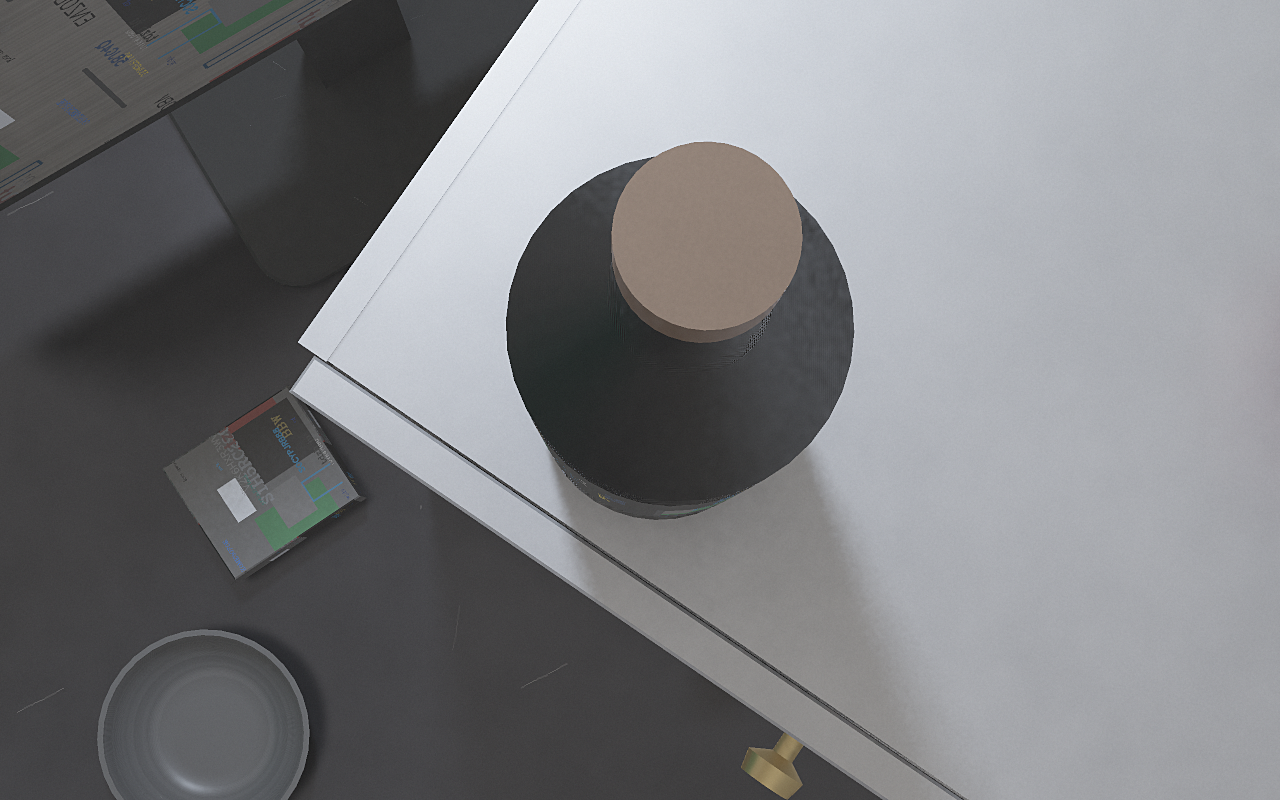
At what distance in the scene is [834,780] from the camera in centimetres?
103.0

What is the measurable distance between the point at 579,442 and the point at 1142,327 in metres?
0.268

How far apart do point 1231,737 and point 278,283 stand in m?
0.624

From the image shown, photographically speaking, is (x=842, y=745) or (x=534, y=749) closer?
(x=842, y=745)

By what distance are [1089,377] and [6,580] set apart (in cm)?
66.3

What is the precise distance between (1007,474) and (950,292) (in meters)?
0.060

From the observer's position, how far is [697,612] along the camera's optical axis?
59.0cm

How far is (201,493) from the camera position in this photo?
1010mm

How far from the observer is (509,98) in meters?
0.603

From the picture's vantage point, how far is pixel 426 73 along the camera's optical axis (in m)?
1.050

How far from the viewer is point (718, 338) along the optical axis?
30.7 cm

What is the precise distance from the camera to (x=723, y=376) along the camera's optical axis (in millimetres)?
361

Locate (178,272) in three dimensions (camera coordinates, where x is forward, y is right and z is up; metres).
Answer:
(1.048, -0.257, 0.071)

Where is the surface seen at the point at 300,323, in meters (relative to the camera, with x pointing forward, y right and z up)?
(1.047, -0.189, 0.043)

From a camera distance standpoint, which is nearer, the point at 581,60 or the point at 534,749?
the point at 581,60

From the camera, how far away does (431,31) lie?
1052 millimetres
